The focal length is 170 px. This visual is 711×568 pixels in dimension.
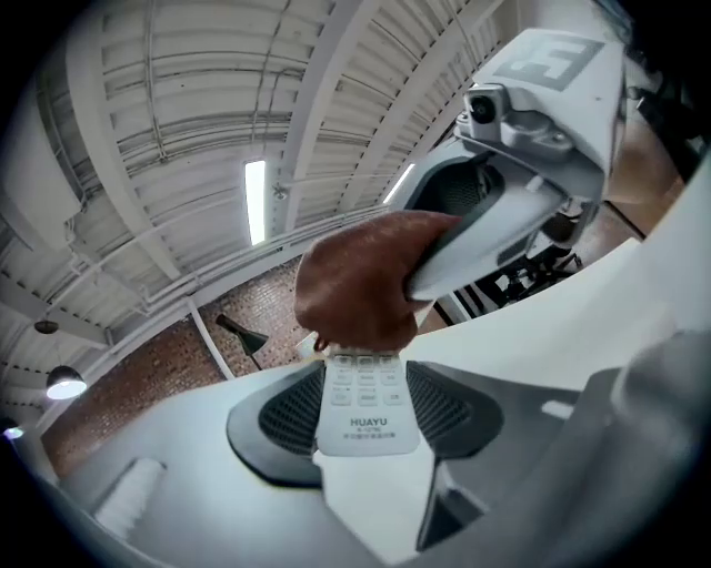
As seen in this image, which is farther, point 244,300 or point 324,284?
point 244,300

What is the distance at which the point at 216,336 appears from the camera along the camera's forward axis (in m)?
2.018

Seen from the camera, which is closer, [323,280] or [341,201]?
[323,280]

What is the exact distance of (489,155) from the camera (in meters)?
0.083

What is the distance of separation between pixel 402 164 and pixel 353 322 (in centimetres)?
500.4

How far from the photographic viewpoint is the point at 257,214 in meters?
1.654

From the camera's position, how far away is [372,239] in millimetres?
95

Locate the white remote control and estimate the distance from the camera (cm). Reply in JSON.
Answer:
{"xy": [368, 412], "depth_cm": 5.7}

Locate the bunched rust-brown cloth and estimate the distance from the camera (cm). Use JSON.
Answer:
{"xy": [361, 287], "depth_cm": 9.8}

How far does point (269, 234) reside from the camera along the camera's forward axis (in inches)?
112.66

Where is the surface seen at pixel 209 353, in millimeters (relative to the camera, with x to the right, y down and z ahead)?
(-2183, 1070, 1876)

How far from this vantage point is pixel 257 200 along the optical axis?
1496mm

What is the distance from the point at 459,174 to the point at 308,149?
87.06 inches

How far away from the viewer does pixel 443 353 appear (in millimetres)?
350

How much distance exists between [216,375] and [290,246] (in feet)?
8.467

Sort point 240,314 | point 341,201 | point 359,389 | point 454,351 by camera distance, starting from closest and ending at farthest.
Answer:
1. point 359,389
2. point 454,351
3. point 240,314
4. point 341,201

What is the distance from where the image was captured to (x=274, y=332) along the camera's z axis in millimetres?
2446

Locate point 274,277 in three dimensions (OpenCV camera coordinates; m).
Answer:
(-1.493, -0.050, 2.832)

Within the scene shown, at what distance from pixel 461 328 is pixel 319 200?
340.1cm
